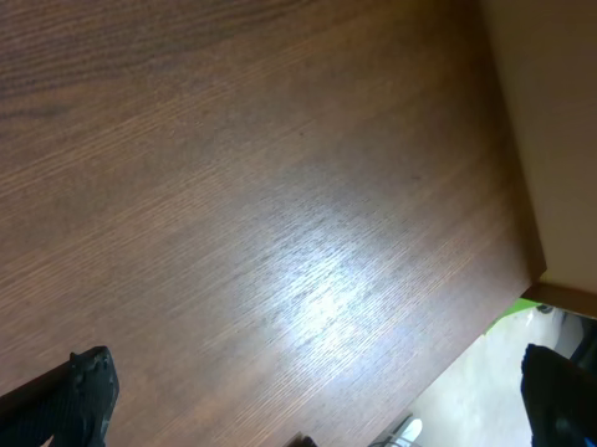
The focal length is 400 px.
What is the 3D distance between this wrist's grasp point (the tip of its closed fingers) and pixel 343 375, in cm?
29.2

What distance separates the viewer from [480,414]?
152.4 cm

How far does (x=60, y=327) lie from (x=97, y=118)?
0.438 feet

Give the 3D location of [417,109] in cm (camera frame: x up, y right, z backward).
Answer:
(10.5, 11.0, -36.7)

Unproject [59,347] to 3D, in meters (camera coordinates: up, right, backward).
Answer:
(-0.078, -0.152, -0.258)

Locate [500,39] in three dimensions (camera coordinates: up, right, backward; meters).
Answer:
(0.185, 0.202, -0.394)

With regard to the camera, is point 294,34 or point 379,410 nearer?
point 294,34

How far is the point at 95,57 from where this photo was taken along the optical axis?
0.814ft

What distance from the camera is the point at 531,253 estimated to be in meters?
0.471

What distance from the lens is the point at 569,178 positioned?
407 mm

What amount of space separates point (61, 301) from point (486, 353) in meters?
1.573

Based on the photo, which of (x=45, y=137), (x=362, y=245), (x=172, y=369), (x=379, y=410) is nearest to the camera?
(x=45, y=137)

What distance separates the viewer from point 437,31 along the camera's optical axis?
367 mm

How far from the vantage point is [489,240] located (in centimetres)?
43.4

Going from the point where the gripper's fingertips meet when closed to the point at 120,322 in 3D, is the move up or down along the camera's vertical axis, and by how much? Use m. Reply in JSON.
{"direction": "down", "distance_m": 0.032}

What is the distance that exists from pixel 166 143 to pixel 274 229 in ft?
0.331

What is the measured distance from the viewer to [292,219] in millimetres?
323

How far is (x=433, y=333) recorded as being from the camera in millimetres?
411

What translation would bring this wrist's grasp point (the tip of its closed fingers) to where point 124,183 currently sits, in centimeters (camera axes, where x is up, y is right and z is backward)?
(6.1, -11.5, -16.9)

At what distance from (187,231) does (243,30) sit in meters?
0.148

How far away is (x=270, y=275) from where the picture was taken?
12.57 inches

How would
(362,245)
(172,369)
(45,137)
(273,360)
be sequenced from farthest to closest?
(362,245) → (273,360) → (172,369) → (45,137)

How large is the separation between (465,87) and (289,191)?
21.7 cm

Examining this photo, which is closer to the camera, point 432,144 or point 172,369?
point 172,369

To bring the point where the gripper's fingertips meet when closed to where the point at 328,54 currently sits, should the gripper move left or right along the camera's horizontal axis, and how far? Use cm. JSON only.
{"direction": "right", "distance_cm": 2.2}

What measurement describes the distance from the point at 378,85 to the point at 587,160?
22.5 cm
